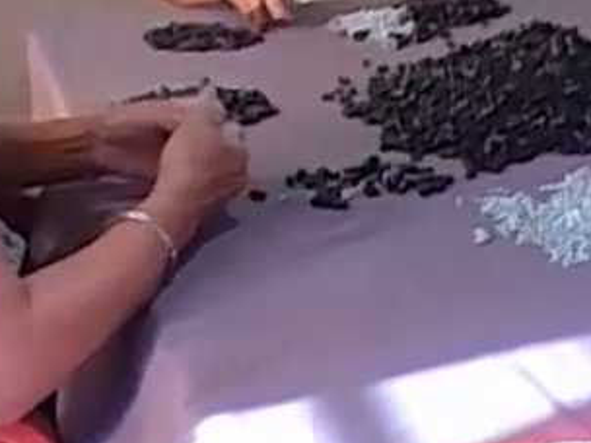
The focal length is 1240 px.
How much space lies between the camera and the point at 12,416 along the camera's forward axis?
850 millimetres

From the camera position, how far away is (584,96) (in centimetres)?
129.3

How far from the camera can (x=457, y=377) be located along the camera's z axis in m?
0.820

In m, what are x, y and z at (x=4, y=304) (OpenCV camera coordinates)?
(-0.190, 0.055, 0.839)

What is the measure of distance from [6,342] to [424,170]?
499mm

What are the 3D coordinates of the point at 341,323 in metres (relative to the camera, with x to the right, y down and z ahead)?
(0.033, 0.074, 0.902)

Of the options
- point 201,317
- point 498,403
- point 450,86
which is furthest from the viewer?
point 450,86

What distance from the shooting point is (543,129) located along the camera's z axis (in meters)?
1.246

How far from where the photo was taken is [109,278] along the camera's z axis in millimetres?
901

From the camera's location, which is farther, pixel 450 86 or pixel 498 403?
pixel 450 86

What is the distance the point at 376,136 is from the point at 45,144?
0.337m

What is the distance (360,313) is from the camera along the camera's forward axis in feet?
3.026

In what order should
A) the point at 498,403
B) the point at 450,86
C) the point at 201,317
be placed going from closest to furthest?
1. the point at 498,403
2. the point at 201,317
3. the point at 450,86

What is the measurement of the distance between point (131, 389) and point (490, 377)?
0.827 feet

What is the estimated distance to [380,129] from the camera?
132.3cm

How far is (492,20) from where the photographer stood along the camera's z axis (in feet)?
5.920

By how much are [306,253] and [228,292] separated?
0.330ft

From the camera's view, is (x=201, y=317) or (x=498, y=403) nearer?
(x=498, y=403)

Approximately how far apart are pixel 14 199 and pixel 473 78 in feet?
1.614

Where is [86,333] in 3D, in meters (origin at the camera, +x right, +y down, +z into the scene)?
(-0.142, 0.077, 0.866)

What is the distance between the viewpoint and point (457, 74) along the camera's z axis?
1.358m

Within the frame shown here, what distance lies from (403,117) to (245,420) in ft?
1.960

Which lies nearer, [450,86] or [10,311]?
[10,311]
